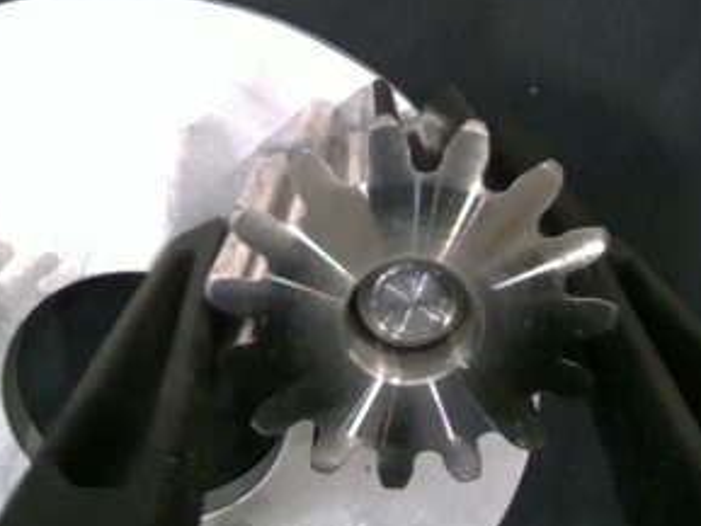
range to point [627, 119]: 12.4 centimeters
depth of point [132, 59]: 11.7 centimeters
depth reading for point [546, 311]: 9.7 centimeters
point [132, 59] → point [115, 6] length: 0.8 centimeters
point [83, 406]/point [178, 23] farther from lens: Point [178, 23]
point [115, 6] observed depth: 11.4 centimeters
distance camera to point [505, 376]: 9.9 centimeters
